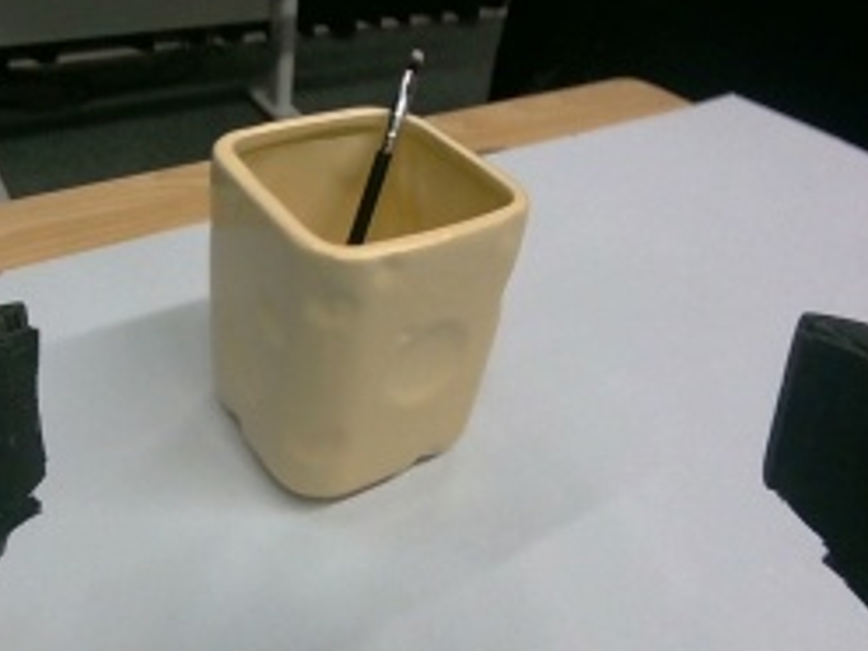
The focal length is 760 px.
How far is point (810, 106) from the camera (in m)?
1.066
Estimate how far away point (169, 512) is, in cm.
26.5
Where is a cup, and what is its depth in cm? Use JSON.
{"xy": [355, 323], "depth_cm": 21.6}
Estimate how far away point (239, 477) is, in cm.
28.0
